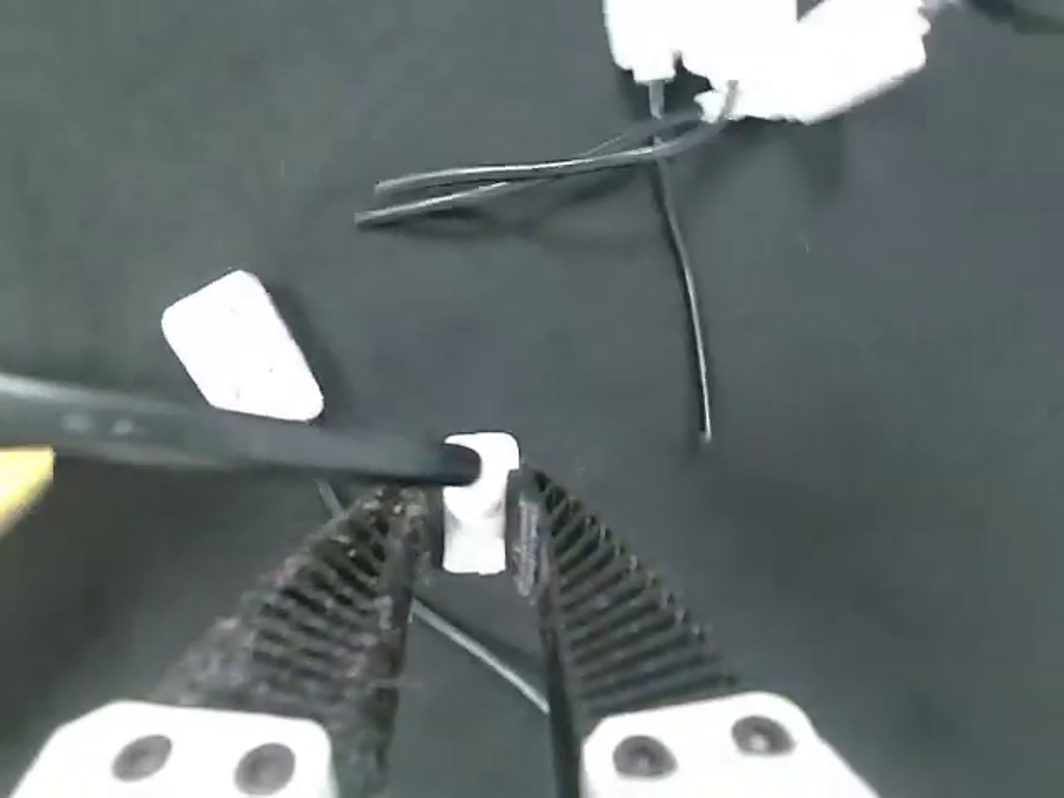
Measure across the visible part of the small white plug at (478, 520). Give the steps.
Real size ≈ 2.5 cm
Opposite edges: (475, 574), (484, 433)
Size in pixels = √((484 − 475)² + (574 − 433)²) = 141 px
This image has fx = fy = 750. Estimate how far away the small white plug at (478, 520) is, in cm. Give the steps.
Depth = focal length × real size / size in pixels = 750 × 2.5 / 141 = 13.3 cm
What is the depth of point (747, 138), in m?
0.275
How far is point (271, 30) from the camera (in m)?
0.251
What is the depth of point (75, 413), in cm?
7.5
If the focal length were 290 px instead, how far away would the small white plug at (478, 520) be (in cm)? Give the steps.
Depth = focal length × real size / size in pixels = 290 × 2.5 / 141 = 5.1 cm
